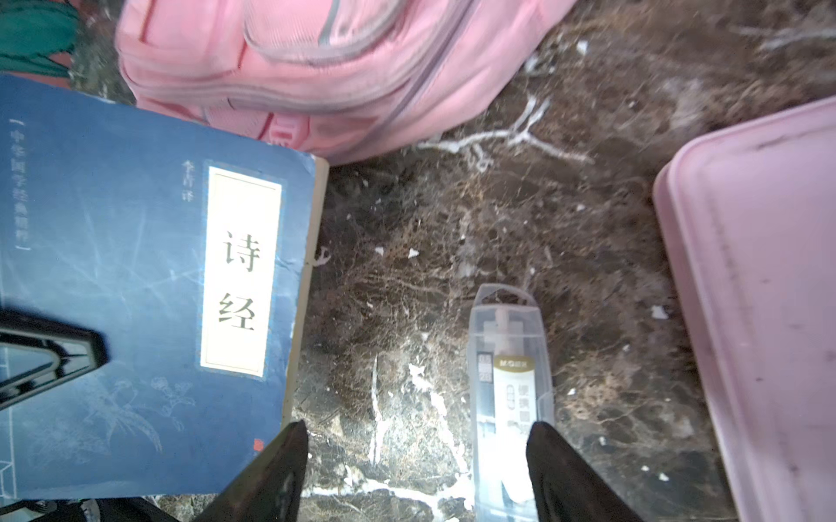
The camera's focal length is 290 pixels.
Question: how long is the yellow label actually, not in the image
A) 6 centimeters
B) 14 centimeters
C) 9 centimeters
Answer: C) 9 centimeters

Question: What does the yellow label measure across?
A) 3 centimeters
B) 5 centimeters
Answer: A) 3 centimeters

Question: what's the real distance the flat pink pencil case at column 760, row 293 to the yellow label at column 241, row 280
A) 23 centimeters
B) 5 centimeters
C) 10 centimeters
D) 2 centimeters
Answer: A) 23 centimeters

